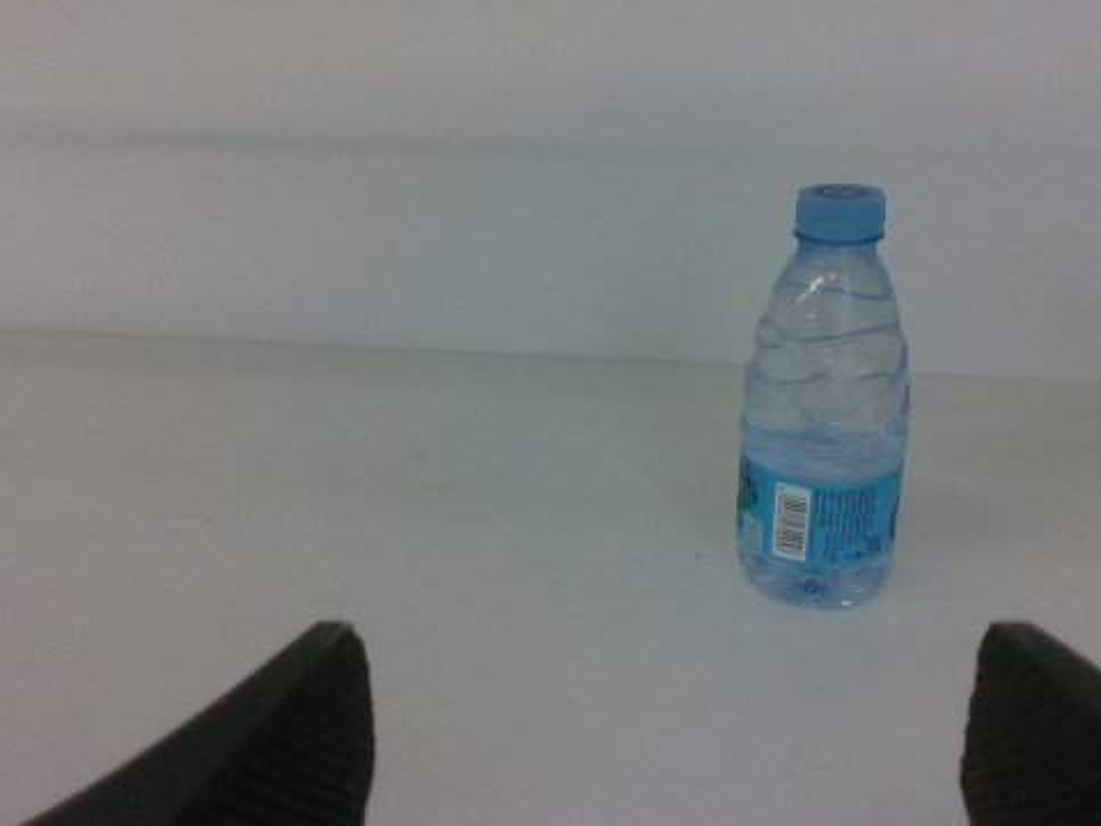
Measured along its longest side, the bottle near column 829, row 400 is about 163 mm.
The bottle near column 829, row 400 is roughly 61 mm across.
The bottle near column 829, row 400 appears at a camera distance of 381 mm.
